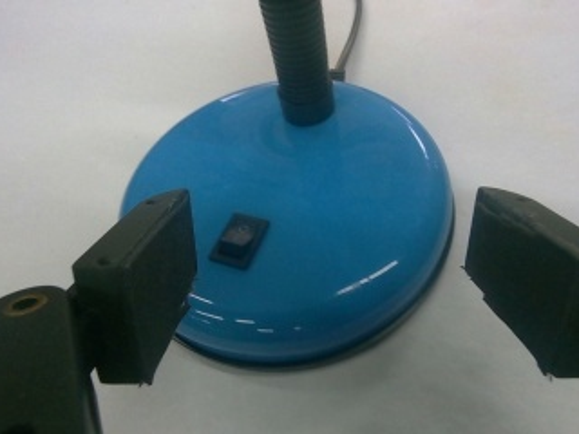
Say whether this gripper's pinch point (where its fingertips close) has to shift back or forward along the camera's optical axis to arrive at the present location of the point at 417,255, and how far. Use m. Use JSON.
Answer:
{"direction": "forward", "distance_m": 0.020}

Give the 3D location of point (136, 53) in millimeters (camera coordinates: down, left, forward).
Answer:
(-113, 105, 273)

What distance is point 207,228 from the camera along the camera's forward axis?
14.4cm

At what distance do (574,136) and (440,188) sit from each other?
0.087m

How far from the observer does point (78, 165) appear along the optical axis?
0.690ft

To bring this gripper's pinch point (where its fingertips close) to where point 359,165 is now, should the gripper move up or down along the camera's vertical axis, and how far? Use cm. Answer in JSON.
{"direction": "up", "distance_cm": 2.9}

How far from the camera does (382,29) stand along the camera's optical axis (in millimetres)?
251

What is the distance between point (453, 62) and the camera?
222mm

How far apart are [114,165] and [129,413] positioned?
0.408 feet

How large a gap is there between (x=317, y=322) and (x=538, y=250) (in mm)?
68

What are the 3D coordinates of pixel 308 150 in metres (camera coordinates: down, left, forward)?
(-0.027, -0.008, 0.161)

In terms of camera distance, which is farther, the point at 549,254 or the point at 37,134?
the point at 37,134

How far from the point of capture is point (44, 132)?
0.232 m

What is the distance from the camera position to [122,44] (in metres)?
0.283

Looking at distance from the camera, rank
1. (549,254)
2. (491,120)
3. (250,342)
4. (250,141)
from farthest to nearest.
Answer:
(491,120) → (250,141) → (250,342) → (549,254)

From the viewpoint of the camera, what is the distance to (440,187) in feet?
0.477

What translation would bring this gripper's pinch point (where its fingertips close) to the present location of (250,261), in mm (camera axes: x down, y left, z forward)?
(6, 26, 22)

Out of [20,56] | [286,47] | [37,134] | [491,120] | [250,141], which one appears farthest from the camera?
[20,56]

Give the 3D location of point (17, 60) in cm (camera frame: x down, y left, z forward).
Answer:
(-11.4, 19.7, 29.0)

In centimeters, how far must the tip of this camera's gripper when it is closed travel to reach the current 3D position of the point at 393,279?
2.9

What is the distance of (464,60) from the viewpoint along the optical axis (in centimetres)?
22.1

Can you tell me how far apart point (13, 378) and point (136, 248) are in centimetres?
2.8

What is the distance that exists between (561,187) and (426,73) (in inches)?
3.82

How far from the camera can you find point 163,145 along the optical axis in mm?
175

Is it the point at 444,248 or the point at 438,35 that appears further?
the point at 438,35

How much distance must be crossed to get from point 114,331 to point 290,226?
78 mm

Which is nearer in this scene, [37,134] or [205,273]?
[205,273]
